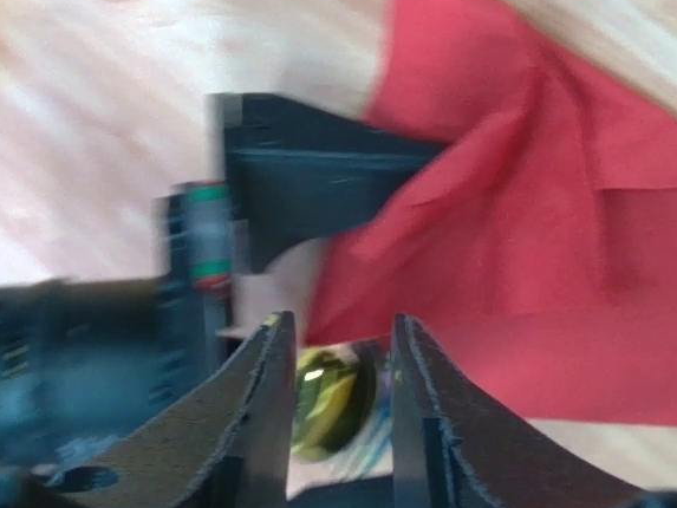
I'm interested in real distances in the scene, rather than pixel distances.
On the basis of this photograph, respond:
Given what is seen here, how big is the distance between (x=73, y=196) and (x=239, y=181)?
232mm

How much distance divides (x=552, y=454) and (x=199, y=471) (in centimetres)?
3.9

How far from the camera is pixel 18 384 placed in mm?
213

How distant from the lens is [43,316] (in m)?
0.22

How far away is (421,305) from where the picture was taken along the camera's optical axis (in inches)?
11.27

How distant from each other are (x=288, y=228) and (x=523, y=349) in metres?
0.09

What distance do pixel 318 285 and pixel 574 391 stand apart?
112 mm

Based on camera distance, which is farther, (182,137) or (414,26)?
(182,137)

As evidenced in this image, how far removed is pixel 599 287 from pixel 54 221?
0.33 m

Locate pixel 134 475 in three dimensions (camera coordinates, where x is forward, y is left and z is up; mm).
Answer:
(77, 20, -22)

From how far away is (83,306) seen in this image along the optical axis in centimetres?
22.6

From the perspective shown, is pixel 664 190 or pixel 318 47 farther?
pixel 318 47

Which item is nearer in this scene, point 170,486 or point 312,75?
point 170,486

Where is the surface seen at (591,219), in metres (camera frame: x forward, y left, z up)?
(0.227, -0.075, 0.010)

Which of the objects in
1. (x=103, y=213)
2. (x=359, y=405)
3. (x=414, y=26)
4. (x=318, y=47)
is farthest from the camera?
(x=103, y=213)

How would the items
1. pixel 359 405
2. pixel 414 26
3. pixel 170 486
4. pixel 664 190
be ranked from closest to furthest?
1. pixel 170 486
2. pixel 664 190
3. pixel 414 26
4. pixel 359 405

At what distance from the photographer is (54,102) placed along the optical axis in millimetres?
397

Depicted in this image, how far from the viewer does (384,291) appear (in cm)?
29.4

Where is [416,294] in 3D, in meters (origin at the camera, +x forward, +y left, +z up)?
(0.286, -0.029, -0.015)

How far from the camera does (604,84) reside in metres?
0.21

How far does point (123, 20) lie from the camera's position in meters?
0.33

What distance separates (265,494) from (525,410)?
20.0cm

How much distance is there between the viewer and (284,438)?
0.13 m
